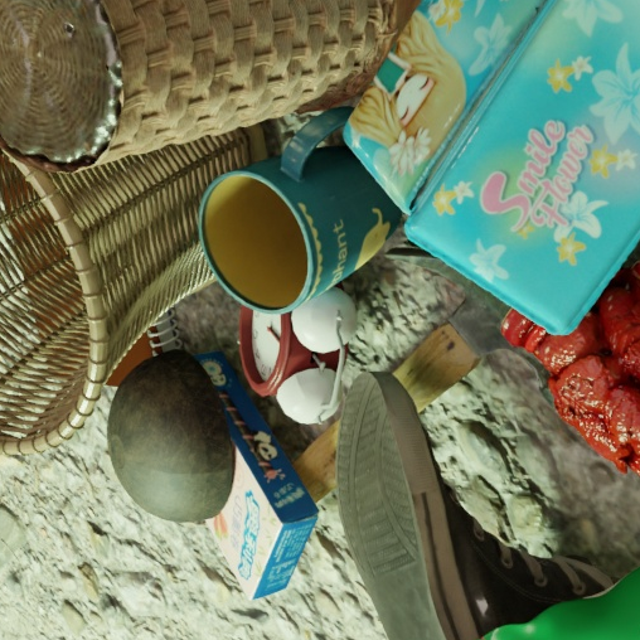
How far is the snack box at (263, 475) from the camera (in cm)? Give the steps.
Opposite edges: (196, 356), (301, 552)
True size ≈ 15.6 cm
Size in the image = √((301 - 196)² + (552 - 356)²) = 222 px
Focal length ≈ 1160 px
Distance from the camera = focal length · true size / size in the image = 1160 · 15.6 / 222 = 81.5 cm
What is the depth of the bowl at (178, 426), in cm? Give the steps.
Opposite edges: (170, 350), (171, 521)
True size ≈ 11.9 cm
Size in the image = √((171 - 170)² + (521 - 350)²) = 171 px
Distance from the camera = focal length · true size / size in the image = 1160 · 11.9 / 171 = 80.7 cm
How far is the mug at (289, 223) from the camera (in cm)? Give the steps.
Opposite edges: (211, 272), (368, 173)
True size ≈ 10.7 cm
Size in the image = √((368 - 211)² + (272 - 173)²) = 186 px
Distance from the camera = focal length · true size / size in the image = 1160 · 10.7 / 186 = 66.7 cm
